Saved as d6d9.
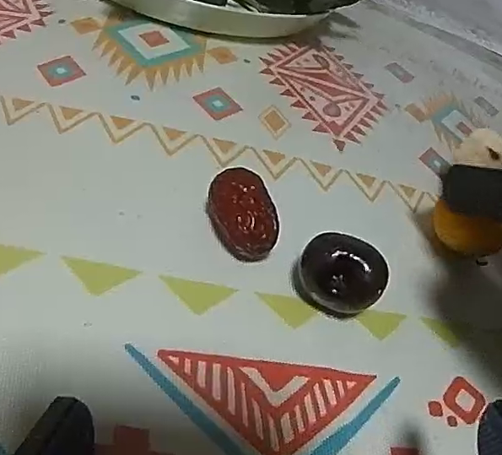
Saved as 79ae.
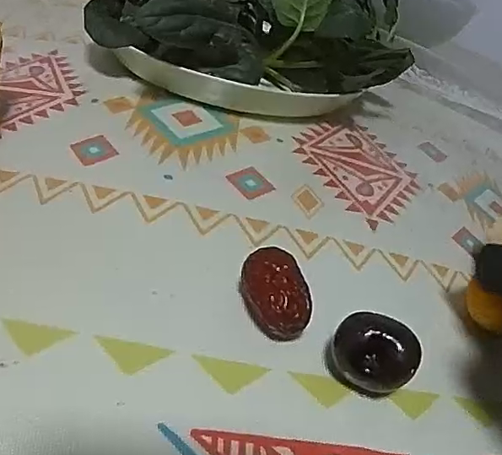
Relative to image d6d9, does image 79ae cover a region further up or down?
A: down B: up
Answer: B
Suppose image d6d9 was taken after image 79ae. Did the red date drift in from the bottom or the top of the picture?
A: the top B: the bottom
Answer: B
